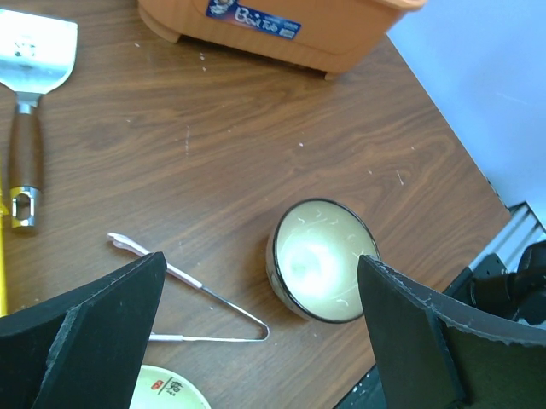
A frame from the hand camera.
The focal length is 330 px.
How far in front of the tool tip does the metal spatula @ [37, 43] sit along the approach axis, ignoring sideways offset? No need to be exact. 27 centimetres
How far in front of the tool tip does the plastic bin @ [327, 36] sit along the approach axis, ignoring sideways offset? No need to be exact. 39 centimetres
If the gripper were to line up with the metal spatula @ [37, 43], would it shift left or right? Left
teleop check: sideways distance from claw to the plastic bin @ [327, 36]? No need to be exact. Right 8 centimetres
